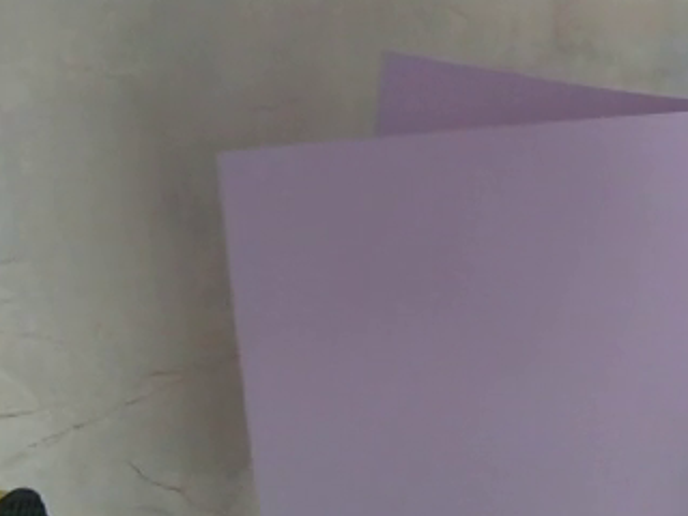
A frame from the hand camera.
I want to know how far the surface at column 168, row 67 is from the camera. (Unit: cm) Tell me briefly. The camera sees the surface at column 168, row 67 at a depth of 16.3 cm.
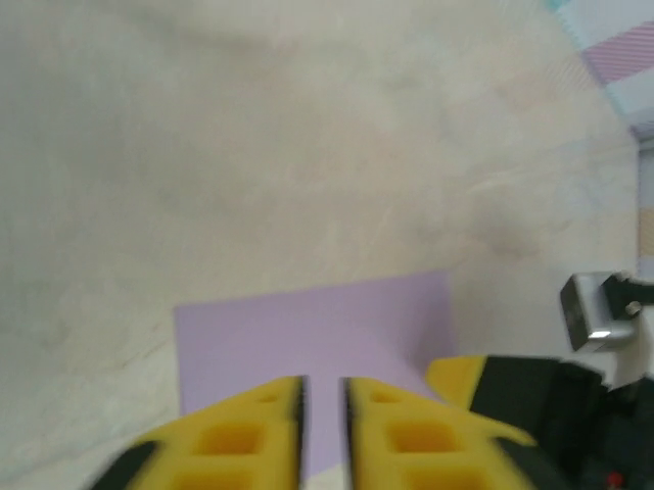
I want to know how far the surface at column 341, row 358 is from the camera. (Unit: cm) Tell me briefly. The camera sees the surface at column 341, row 358 at a depth of 23.4 cm.
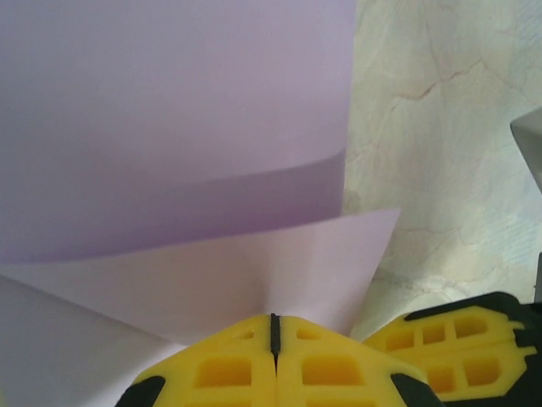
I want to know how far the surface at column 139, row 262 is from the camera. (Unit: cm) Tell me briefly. The camera sees the surface at column 139, row 262 at a depth of 8.2 cm.
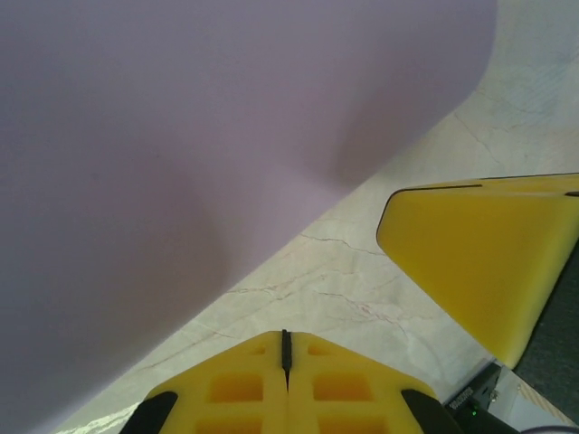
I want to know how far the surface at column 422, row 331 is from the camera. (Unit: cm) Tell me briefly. The camera sees the surface at column 422, row 331 at a depth of 24.1 cm.
